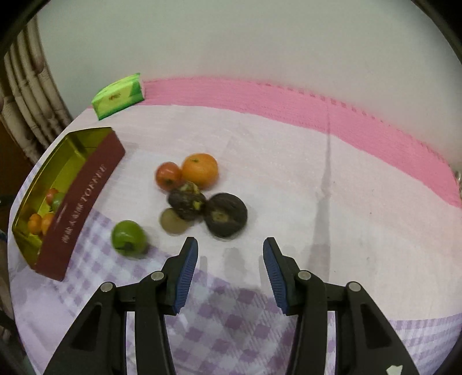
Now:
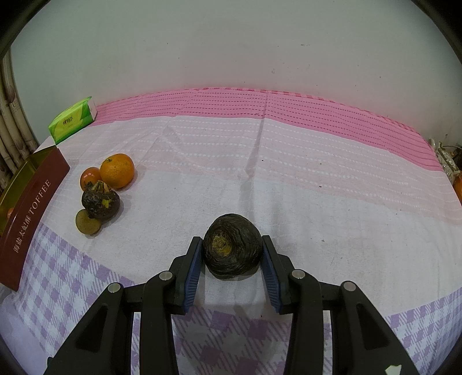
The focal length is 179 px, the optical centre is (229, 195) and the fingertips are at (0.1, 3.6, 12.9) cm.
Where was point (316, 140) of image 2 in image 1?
[370, 165]
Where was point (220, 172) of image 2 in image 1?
[300, 187]
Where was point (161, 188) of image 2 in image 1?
[247, 194]
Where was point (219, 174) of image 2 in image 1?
[299, 190]
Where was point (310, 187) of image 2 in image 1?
[364, 213]
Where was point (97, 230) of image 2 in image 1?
[183, 229]
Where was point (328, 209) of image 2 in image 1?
[373, 235]
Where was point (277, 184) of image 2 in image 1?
[343, 207]
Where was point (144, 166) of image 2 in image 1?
[224, 166]
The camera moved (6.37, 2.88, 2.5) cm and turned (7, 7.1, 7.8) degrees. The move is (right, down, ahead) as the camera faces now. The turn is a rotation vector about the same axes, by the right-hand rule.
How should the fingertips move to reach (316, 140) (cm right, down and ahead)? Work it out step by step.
Match in image 1: (370, 165)
Lens distortion: too large to triangulate
Estimated depth ≈ 21.2 cm
Right of the camera ≈ 11.7 cm
Down from the camera ≈ -7.5 cm
Offset = (right, down, depth) − fingertips = (11.7, -7.5, 21.2) − (0.1, 3.6, 12.9) = (11.6, -11.1, 8.3) cm
Would the fingertips close on that exact spot? no
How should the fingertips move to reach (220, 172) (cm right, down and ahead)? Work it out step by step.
Match in image 1: (300, 187)
Lens distortion: too large to triangulate
Estimated depth ≈ 17.6 cm
Right of the camera = (x − centre x) × depth ÷ focal length = (220 − 229) × 17.6 ÷ 179 = -0.9 cm
Down from the camera = (y − centre y) × depth ÷ focal length = (172 − 195) × 17.6 ÷ 179 = -2.3 cm
Offset = (right, down, depth) − fingertips = (-0.9, -2.3, 17.6) − (0.1, 3.6, 12.9) = (-1.0, -5.9, 4.7) cm
Would the fingertips close on that exact spot? no
